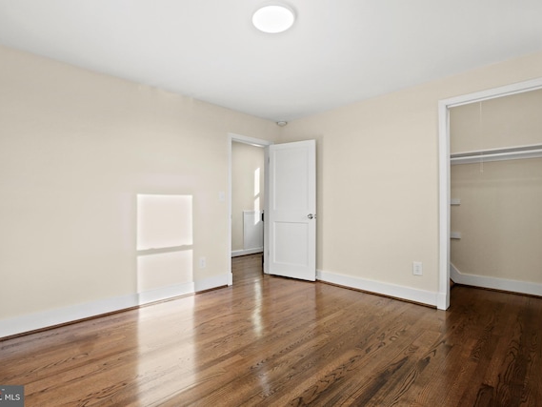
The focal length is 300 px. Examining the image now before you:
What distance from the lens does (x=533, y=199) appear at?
11.8ft

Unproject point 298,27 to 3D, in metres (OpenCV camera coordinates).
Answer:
(0.20, -1.29, 2.20)

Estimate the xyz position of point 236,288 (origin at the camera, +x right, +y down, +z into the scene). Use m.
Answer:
(-0.45, 1.11, 3.87)

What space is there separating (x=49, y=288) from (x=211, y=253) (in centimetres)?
175

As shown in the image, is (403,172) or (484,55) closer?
(484,55)

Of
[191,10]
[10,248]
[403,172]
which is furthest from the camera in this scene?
[403,172]

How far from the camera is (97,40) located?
233 centimetres

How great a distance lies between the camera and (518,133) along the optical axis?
3.55 metres

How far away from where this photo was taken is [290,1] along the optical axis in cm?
192

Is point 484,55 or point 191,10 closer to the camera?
point 191,10

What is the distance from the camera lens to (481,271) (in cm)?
396

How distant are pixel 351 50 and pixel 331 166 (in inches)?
71.2

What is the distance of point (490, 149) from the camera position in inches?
146

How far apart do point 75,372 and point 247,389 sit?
44.6 inches

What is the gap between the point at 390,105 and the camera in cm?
356

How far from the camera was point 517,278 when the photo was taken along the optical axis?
12.1 ft

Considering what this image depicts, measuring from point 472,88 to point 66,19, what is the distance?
353 cm

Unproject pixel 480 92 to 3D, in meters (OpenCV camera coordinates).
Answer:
(2.01, -1.06, 2.91)

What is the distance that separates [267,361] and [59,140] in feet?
8.42

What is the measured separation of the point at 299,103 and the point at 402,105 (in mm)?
1218

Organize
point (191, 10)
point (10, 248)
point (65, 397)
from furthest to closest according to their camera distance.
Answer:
point (10, 248), point (191, 10), point (65, 397)

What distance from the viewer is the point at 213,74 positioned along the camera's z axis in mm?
2981

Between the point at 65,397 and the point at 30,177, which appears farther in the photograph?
the point at 30,177
